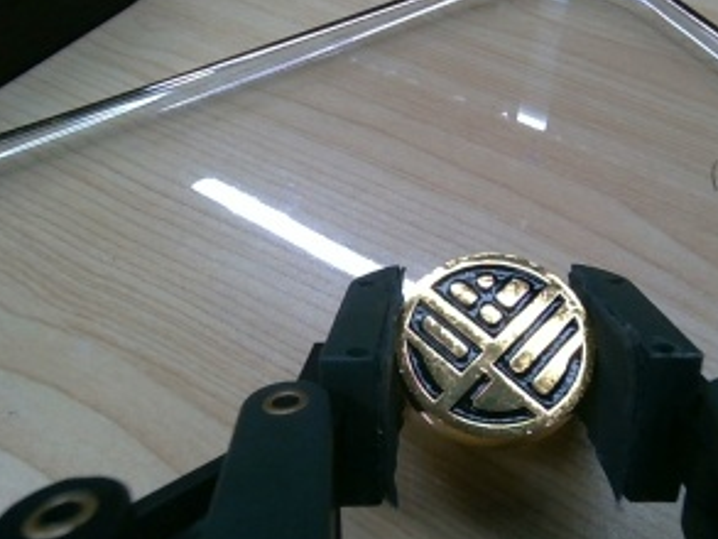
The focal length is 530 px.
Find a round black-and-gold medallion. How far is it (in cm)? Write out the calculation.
Pixel: (493, 351)
Edge pixels: (400, 349), (589, 349)
Span in the image = 589 - 400 = 189 px
Actual span ≈ 2.6 cm
Distance from the camera = focal length × actual span / span in the image = 530 × 2.6 / 189 = 7.3 cm
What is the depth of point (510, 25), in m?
0.18
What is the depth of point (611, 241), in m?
0.13
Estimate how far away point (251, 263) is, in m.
0.13
